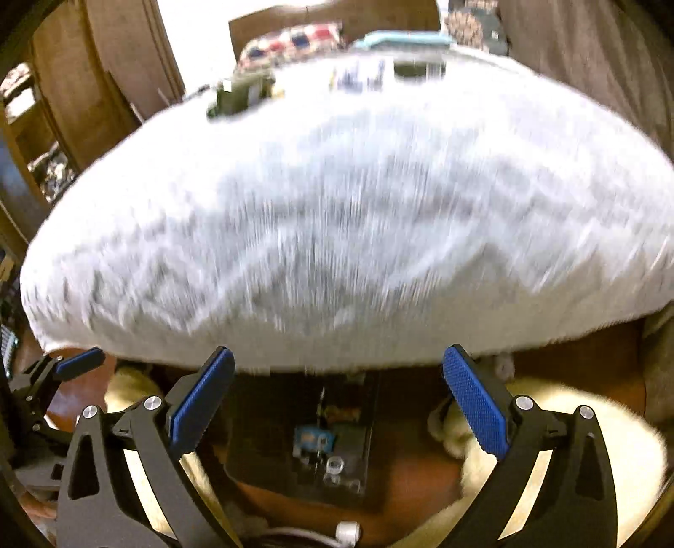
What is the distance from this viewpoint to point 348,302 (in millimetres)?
147

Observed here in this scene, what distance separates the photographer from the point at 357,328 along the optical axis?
0.16 m

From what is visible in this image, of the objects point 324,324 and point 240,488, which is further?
point 240,488

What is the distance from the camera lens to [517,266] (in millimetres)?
123

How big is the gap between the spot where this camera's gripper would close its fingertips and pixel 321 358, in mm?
81

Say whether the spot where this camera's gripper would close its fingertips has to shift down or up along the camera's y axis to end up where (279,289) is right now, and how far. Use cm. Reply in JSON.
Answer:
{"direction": "up", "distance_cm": 2.9}

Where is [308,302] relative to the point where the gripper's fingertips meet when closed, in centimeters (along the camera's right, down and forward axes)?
(-1.8, -2.2, 2.1)

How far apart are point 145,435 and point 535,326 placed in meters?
0.24

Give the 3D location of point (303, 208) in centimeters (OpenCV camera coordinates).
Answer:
(-1.8, -3.7, 13.5)

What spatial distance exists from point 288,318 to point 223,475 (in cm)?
55.5

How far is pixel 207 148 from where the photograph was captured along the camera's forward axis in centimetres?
19.1

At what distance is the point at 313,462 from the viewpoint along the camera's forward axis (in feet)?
1.40

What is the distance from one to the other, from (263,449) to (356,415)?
0.22 m

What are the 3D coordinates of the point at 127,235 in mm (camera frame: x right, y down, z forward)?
(-169, -34, 157)

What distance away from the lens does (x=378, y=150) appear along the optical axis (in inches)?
5.25

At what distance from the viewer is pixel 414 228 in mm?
128

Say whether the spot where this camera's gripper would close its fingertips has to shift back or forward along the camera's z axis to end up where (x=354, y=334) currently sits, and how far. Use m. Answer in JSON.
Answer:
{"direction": "forward", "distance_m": 0.039}

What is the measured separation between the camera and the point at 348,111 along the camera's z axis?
0.16 m

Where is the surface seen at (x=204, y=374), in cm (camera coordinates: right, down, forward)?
(-4.9, 3.6, 8.2)

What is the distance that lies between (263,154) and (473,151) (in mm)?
130

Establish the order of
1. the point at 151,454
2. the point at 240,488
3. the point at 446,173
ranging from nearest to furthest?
the point at 151,454
the point at 446,173
the point at 240,488

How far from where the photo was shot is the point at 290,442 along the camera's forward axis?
455 mm

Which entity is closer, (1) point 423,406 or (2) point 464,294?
(2) point 464,294

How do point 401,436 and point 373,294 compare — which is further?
point 401,436

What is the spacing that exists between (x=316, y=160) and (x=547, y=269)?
0.507 ft

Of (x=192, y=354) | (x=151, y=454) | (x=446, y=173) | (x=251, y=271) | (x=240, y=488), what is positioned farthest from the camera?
(x=240, y=488)

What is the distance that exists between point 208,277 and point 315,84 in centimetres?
31.3
